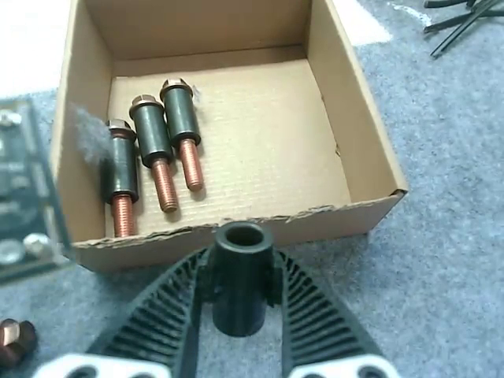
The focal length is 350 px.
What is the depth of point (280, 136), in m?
0.228
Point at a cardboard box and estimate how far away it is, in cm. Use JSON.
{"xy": [298, 159], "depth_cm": 22.0}
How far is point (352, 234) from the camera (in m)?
0.198
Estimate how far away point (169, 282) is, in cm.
10.2
